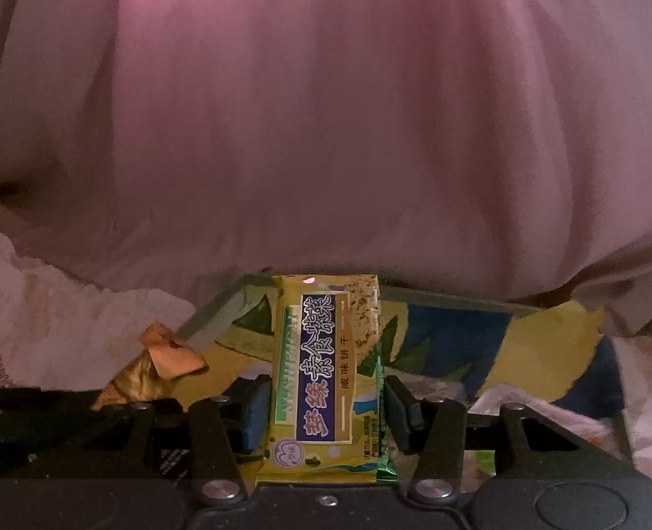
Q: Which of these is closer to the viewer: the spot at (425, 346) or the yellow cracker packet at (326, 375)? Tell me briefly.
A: The yellow cracker packet at (326, 375) is closest.
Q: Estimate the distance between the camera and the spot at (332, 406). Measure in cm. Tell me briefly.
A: Around 12 cm.
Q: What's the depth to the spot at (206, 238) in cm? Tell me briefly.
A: That's 49 cm.
